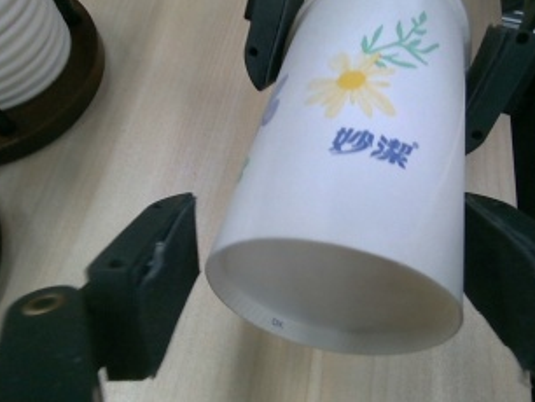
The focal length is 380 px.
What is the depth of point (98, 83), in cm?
18.2
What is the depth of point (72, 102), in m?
0.168
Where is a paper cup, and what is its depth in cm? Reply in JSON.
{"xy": [336, 261], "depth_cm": 7.1}
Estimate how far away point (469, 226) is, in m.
0.080
